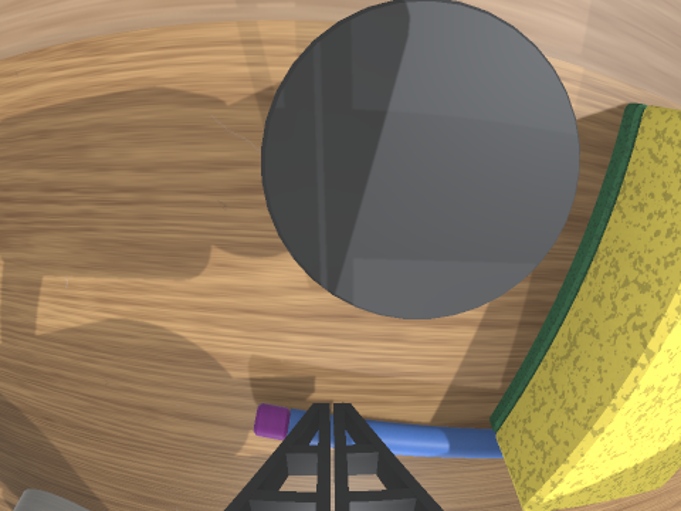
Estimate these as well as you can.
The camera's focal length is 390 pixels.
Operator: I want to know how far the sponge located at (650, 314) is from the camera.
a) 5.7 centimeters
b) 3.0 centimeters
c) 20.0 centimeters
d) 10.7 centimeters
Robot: a) 5.7 centimeters
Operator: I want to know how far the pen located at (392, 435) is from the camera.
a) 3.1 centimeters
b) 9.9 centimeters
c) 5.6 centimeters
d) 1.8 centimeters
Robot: b) 9.9 centimeters
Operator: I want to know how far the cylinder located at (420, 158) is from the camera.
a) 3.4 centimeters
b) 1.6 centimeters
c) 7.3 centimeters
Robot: a) 3.4 centimeters
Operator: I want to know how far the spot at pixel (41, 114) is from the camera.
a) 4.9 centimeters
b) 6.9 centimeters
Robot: b) 6.9 centimeters
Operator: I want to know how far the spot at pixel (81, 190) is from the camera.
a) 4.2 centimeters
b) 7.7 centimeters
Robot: b) 7.7 centimeters
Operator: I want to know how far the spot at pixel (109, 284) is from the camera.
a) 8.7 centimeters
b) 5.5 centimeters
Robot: a) 8.7 centimeters
